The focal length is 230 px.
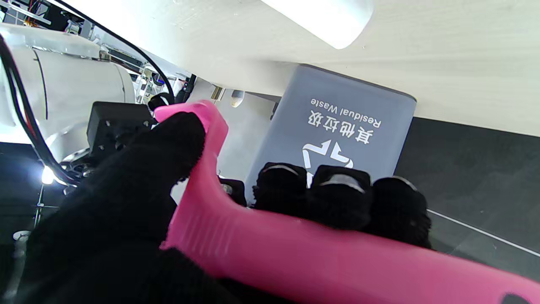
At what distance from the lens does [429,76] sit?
26.0 centimetres

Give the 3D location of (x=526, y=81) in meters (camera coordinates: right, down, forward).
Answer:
(0.240, -0.070, 0.205)

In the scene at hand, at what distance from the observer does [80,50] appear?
0.225 metres

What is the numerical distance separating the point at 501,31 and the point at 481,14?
2.3cm

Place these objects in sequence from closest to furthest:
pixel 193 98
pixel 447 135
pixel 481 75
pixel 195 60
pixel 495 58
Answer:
1. pixel 495 58
2. pixel 481 75
3. pixel 447 135
4. pixel 195 60
5. pixel 193 98

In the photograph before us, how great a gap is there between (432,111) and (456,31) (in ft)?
0.679

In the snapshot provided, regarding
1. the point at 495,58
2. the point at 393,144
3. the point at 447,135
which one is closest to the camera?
the point at 495,58

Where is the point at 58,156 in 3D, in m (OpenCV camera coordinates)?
(-0.170, -0.002, 0.189)

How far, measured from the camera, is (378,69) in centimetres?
29.3

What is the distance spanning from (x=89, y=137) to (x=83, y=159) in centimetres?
2.4

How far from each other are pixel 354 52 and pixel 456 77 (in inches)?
4.31

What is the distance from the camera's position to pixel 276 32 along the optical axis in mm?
300

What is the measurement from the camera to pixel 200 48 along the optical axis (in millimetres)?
502

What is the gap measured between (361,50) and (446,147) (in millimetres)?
292

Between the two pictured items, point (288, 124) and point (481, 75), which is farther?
point (288, 124)

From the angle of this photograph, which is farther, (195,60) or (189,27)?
(195,60)

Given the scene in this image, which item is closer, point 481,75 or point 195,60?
point 481,75

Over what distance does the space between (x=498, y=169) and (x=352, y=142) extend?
260mm

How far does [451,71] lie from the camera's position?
23.5 centimetres

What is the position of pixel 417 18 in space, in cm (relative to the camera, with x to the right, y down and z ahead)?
(12.5, -11.3, 18.5)

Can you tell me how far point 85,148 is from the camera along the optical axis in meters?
0.192

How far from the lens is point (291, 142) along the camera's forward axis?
0.362 metres

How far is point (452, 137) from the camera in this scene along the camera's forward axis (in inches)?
16.37
